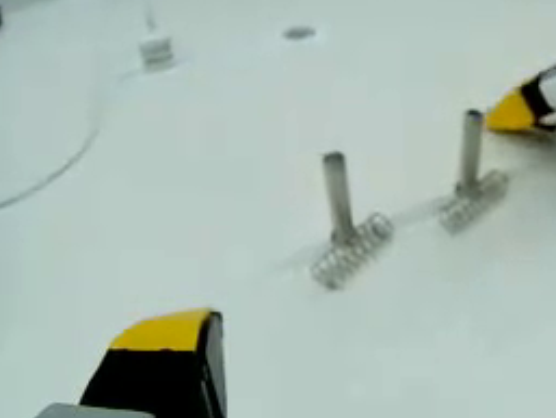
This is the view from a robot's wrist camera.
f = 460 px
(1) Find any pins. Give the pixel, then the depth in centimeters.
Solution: (340, 198), 24 cm
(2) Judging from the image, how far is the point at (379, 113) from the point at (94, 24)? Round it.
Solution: 55 cm
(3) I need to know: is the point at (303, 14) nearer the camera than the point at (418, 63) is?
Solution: No
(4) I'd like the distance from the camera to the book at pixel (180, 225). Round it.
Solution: Book not found
